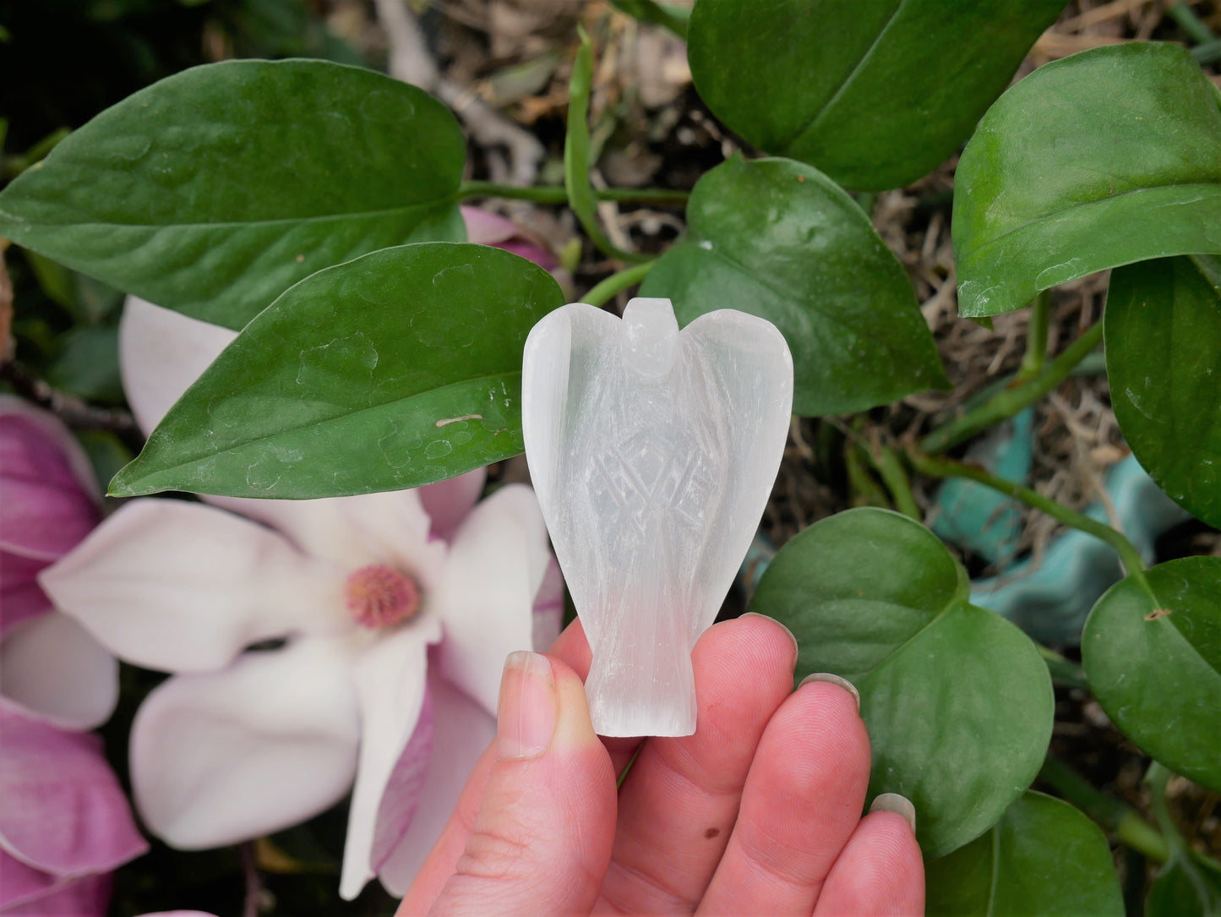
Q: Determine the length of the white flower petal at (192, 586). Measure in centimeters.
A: Around 5.7 cm.
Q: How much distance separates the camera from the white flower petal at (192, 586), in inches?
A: Around 9.2 in.
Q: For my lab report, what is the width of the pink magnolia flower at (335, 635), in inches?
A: Around 4.0 in.
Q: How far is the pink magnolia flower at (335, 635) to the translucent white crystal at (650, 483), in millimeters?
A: Around 90 mm.
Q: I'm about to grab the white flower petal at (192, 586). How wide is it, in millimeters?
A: Around 32 mm.
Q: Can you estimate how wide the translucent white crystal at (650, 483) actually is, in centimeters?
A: Around 3.7 cm.
